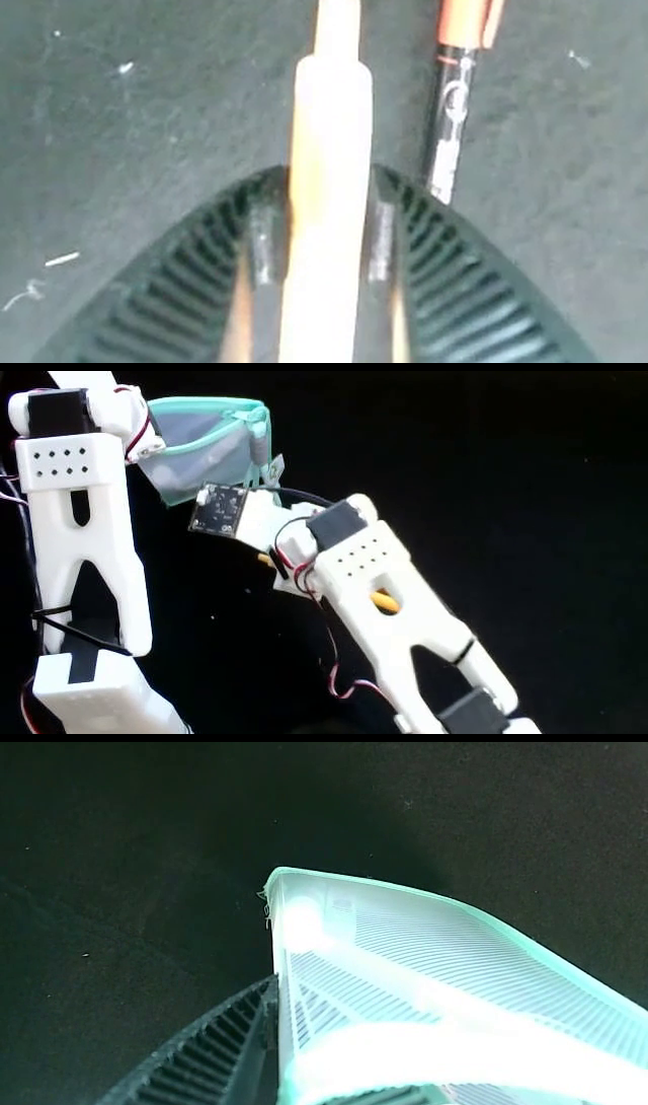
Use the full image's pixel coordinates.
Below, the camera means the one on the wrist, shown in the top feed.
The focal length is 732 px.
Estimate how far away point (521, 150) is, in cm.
23.0
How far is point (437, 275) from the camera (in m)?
0.103
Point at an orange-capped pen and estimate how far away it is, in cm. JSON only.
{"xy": [463, 51], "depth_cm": 21.5}
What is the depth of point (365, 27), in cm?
20.9
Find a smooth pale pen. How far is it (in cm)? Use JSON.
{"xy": [324, 118], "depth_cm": 12.3}
